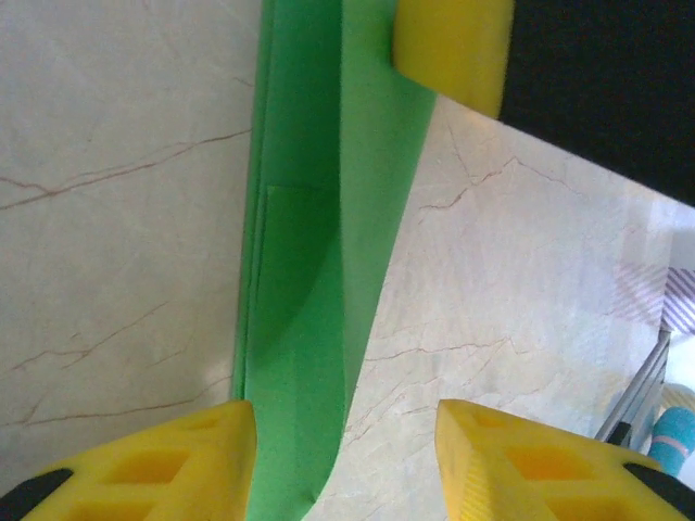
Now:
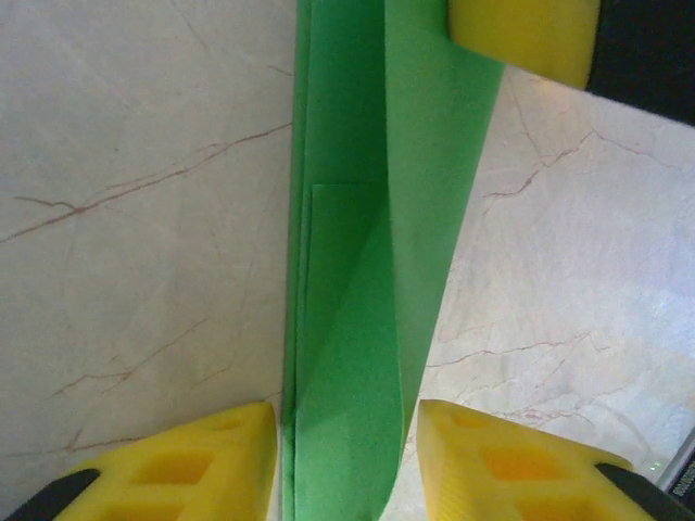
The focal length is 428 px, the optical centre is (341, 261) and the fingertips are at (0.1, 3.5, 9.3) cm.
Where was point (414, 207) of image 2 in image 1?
[358, 213]
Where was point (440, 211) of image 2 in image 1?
[381, 217]
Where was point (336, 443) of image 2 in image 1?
[281, 427]
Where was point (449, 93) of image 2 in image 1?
[392, 114]
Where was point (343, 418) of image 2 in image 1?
[290, 403]
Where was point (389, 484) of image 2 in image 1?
[329, 464]
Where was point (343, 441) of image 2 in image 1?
[289, 425]
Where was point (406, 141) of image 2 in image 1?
[353, 154]
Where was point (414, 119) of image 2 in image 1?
[362, 134]
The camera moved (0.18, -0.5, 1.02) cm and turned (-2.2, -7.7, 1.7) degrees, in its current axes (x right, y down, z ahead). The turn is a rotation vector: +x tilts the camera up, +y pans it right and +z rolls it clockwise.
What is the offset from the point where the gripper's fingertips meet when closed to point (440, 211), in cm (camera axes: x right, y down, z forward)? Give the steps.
Same point in image 1: (381, 217)
Lens distortion: small
Corrected for the turn = (381, 217) rotated by (2.2, 7.7, -1.7) degrees = (439, 197)
Shift in y = 197 − 211 = -14 px
Pixels from centre = 197 − 261 = -64 px
Depth = (focal length × move down − pixels from centre × move ahead) / shift = (428 × (-0.5) − (-64) × 1.02) / (-14) = (-214 − (-65.28)) / (-14) = -148.72 / (-14) = 10.6 cm
Right of the camera = (x − centre x) × depth / focal length = (440 − 341) × 10.6 / 428 = 2.5 cm
Down from the camera = (y − centre y) × depth / focal length = (211 − 261) × 10.6 / 428 = -1.2 cm
From the fingertips = (right, down, depth) − fingertips = (2.5, -1.2, 10.6) − (0.1, 3.5, 9.3) = (2.4, -4.7, 1.3) cm
Between the fingers? no
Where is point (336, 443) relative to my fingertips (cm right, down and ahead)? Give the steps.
Same point in image 1: (281, 427)
Lens distortion: small
Corrected for the turn = (281, 427) rotated by (2.2, 7.7, -1.7) degrees = (344, 408)
Shift in y = 408 − 443 = -35 px
Pixels from centre = 408 − 261 = 147 px
Depth = (focal length × move down − pixels from centre × move ahead) / shift = (428 × (-0.5) − 147 × 1.02) / (-35) = (-214 − 149.94) / (-35) = -363.94 / (-35) = 10.4 cm
Right of the camera = (x − centre x) × depth / focal length = (336 − 341) × 10.4 / 428 = -0.1 cm
Down from the camera = (y − centre y) × depth / focal length = (443 − 261) × 10.4 / 428 = 4.4 cm
From the fingertips = (right, down, depth) − fingertips = (-0.1, 4.4, 10.4) − (0.1, 3.5, 9.3) = (-0.2, 0.9, 1.1) cm
Between the fingers? maybe
